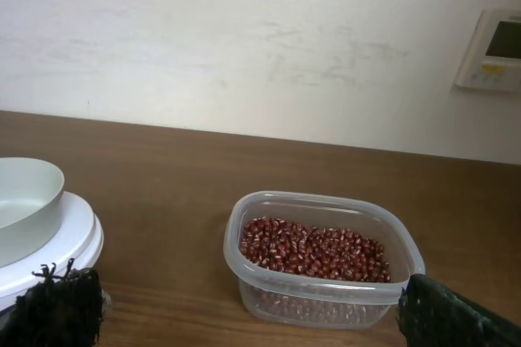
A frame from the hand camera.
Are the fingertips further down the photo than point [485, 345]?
no
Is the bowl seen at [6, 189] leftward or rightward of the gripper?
left
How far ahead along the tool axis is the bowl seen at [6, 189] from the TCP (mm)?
199 mm
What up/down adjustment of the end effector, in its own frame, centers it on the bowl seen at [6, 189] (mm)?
down: 71 mm
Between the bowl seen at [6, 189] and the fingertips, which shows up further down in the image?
the fingertips
